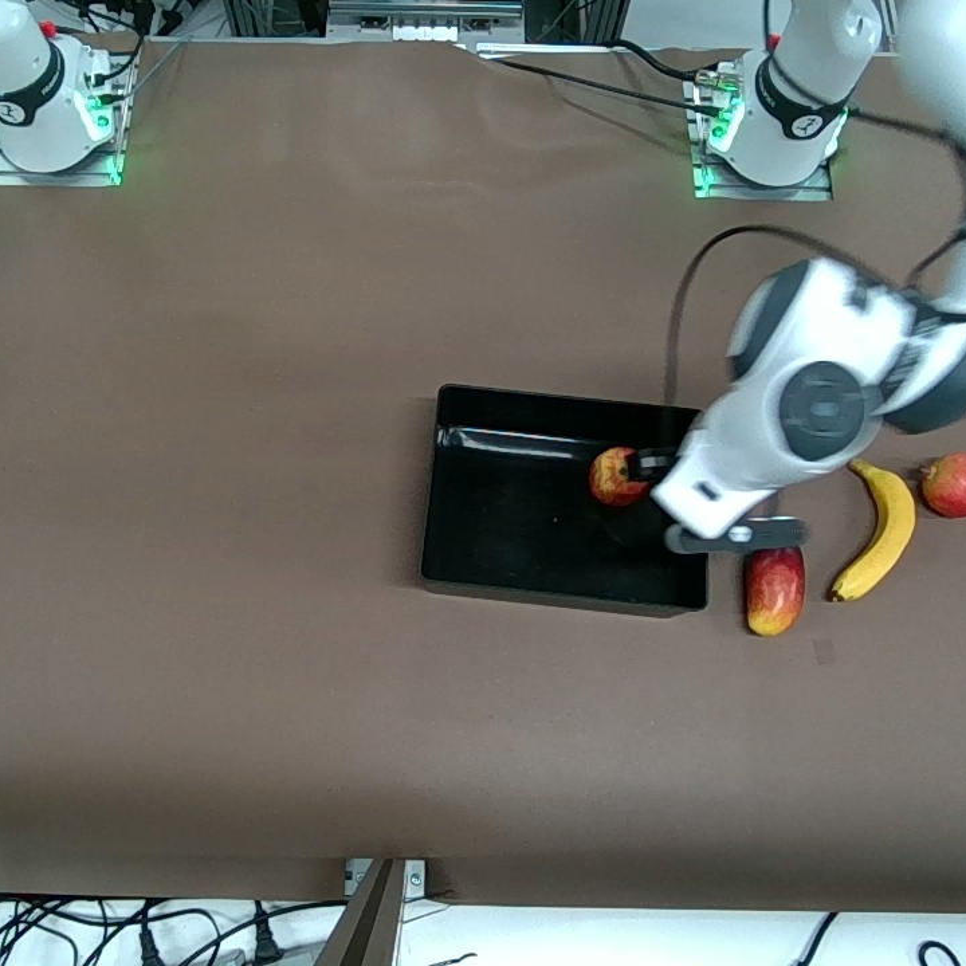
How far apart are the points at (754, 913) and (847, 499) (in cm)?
50.5
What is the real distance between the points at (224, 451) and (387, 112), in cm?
57.0
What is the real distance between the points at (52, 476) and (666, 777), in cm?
83.0
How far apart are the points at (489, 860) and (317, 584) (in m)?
0.37
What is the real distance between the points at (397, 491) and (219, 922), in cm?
53.0
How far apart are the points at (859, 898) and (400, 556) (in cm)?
63.4
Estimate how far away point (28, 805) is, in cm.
98.6
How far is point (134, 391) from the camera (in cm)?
115.5
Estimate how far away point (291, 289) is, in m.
1.21
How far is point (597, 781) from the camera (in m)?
1.00
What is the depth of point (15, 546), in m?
1.08
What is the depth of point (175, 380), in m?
1.16
